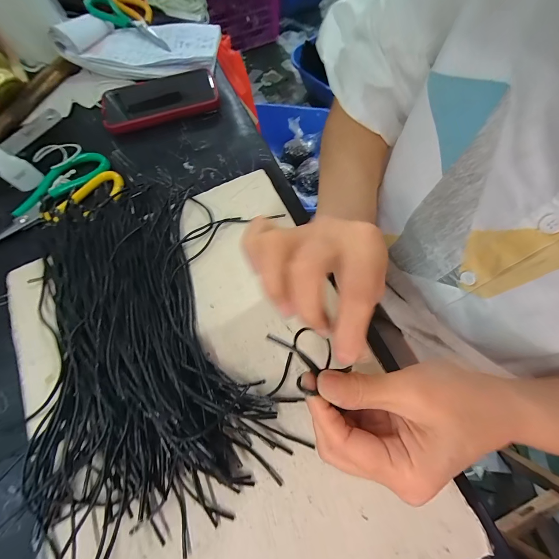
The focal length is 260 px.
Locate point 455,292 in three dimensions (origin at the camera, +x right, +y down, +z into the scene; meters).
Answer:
(0.168, 0.012, 0.250)

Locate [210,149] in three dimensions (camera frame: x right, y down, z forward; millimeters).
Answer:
(-95, -179, 360)

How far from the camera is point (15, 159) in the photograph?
0.32 metres

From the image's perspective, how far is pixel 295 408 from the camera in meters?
0.23

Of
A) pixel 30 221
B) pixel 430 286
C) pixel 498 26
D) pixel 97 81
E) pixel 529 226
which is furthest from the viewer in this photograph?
pixel 97 81

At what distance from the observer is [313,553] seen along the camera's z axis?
19.0 cm

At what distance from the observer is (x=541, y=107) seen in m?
0.16

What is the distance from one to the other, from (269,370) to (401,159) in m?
0.24

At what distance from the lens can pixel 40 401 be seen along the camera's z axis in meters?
0.23

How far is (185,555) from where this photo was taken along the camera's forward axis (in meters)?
0.19

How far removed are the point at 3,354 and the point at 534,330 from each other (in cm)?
48.9

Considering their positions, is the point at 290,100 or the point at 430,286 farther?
the point at 290,100

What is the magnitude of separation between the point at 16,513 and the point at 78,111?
0.50 m

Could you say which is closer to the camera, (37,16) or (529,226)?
(529,226)

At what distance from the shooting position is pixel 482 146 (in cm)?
19.4

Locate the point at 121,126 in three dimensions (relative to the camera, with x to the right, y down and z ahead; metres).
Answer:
(-0.223, -0.216, 0.370)

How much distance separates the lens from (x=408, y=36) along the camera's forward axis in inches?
8.23

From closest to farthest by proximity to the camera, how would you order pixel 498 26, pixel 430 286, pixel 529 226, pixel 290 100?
1. pixel 498 26
2. pixel 529 226
3. pixel 430 286
4. pixel 290 100

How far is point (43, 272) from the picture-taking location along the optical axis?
10.58 inches

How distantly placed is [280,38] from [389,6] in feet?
7.25

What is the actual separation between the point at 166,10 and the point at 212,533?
75.8 cm

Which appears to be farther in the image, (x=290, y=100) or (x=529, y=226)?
(x=290, y=100)

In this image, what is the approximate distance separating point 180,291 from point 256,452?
0.16 metres
